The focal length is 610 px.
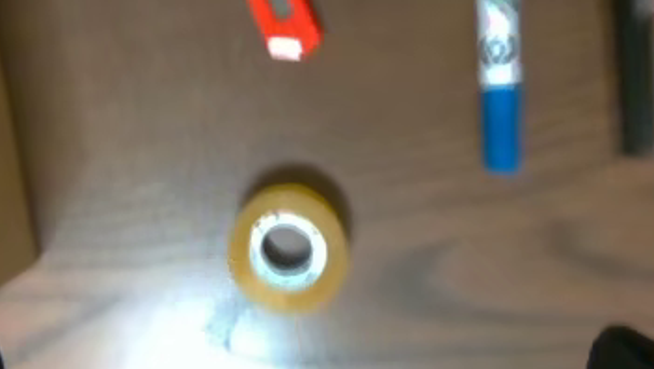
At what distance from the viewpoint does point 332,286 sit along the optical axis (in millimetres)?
289

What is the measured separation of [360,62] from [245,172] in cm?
7.5

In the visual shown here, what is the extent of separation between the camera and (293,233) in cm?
29.3

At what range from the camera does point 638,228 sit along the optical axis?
0.971 ft

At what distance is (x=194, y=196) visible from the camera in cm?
28.9

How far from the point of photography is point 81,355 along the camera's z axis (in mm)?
301

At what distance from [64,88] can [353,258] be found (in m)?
0.161

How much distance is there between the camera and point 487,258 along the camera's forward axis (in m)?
0.297

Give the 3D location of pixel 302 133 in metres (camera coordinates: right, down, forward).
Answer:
(-0.012, -0.024, 0.285)

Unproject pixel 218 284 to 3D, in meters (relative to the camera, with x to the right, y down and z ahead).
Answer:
(-0.054, 0.049, 0.297)

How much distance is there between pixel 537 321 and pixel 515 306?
0.013m

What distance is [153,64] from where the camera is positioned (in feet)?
0.915

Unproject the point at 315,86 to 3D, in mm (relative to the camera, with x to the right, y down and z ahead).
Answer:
(-6, -46, 282)

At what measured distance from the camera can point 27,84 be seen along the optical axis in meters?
0.279

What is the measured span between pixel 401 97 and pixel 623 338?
0.204 m

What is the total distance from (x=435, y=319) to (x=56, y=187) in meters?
0.195

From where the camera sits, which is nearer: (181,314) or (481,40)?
(481,40)

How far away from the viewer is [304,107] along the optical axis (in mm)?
284

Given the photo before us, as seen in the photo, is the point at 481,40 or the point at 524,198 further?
the point at 524,198

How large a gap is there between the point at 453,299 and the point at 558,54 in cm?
12.5
